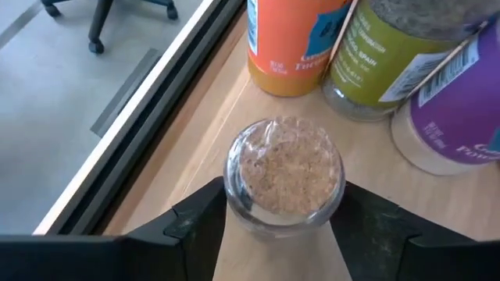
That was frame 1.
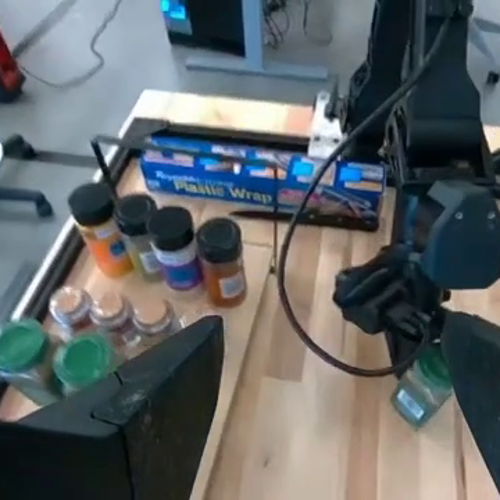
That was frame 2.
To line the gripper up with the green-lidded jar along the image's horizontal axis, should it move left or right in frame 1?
right
